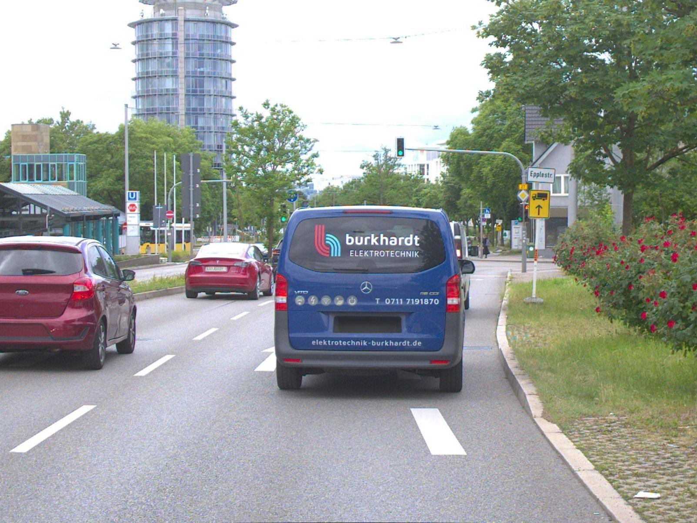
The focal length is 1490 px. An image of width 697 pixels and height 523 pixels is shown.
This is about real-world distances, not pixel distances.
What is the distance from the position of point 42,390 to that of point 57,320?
953 mm

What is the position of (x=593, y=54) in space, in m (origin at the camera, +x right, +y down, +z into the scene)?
(4.71, -3.96, 28.75)

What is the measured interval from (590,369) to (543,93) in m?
13.6

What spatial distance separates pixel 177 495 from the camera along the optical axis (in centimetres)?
894

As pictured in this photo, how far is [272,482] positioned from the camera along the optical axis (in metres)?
9.55

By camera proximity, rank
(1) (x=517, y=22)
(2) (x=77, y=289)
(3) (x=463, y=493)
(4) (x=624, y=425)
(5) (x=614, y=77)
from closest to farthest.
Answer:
1. (3) (x=463, y=493)
2. (4) (x=624, y=425)
3. (2) (x=77, y=289)
4. (5) (x=614, y=77)
5. (1) (x=517, y=22)

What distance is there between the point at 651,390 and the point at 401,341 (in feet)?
7.62

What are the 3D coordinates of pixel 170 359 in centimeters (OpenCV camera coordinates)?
(-224, 123, 1888)

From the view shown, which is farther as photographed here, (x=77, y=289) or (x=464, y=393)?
(x=77, y=289)

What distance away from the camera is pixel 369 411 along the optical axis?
13824 millimetres

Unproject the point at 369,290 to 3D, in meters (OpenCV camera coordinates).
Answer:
(0.20, 0.26, 13.85)

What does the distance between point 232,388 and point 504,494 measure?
263 inches

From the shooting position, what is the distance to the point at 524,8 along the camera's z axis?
30.3 m

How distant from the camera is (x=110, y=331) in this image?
1692cm

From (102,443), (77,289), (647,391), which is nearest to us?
(102,443)

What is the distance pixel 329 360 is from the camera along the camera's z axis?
45.5ft

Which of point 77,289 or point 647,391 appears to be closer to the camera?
point 647,391

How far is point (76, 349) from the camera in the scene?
1602 cm

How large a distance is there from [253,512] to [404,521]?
2.93 ft

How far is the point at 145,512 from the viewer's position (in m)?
8.46

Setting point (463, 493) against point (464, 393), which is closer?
point (463, 493)

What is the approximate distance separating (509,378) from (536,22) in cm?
1460

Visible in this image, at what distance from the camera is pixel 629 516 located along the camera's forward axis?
8.29 meters
